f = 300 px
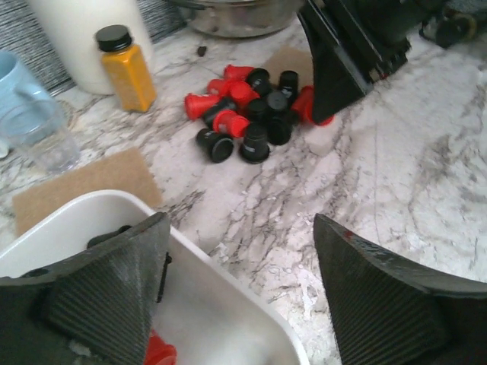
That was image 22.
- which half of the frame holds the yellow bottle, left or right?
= left
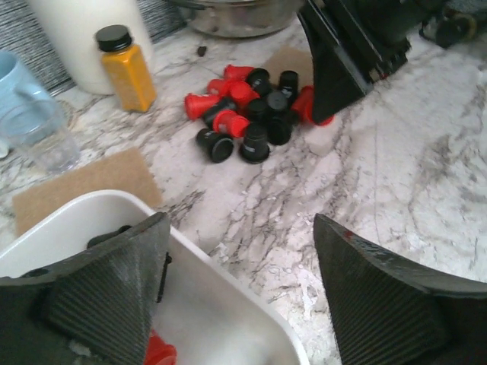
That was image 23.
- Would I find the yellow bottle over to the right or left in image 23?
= left
